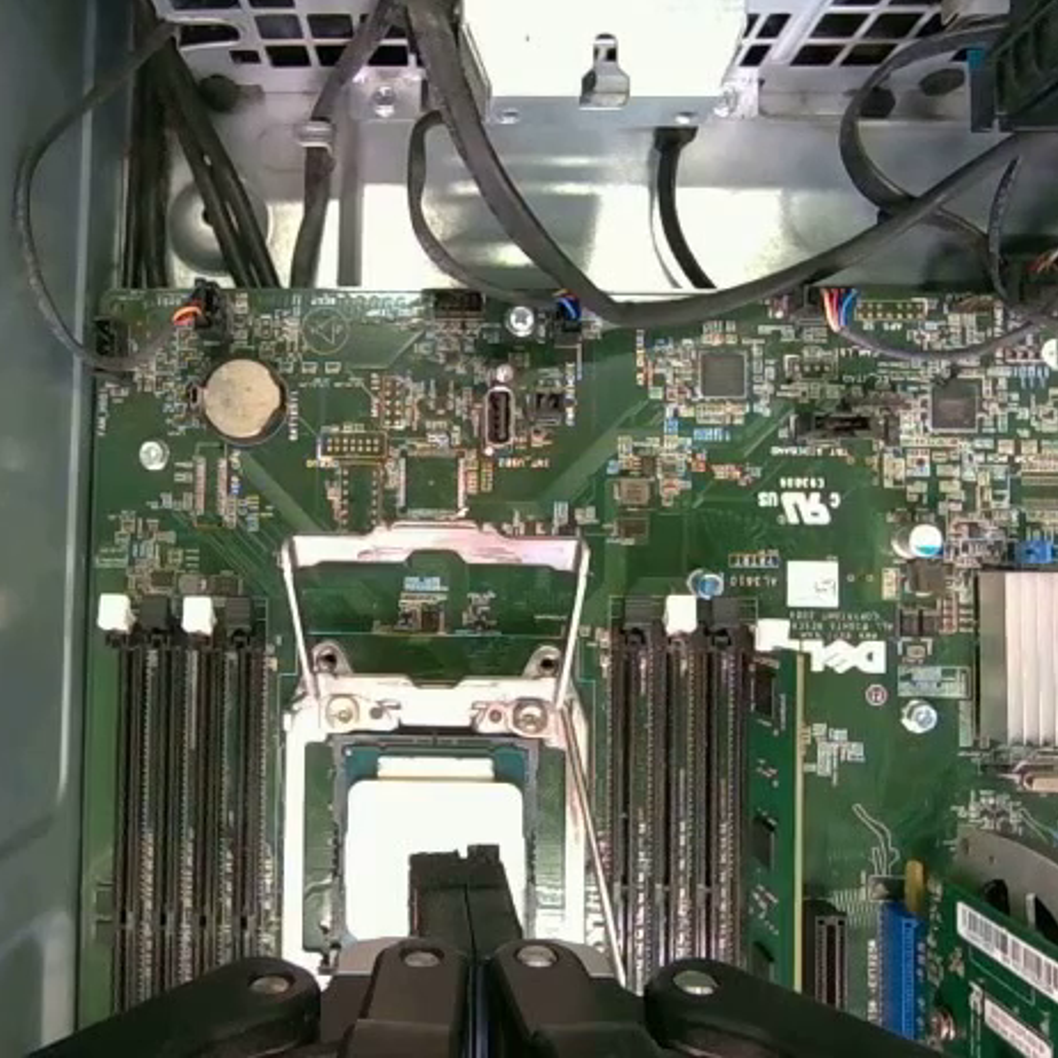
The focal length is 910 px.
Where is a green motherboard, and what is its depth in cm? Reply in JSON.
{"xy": [724, 537], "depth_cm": 23.0}
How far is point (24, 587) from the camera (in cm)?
20.6
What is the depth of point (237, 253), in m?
0.247
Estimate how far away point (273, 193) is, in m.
0.257
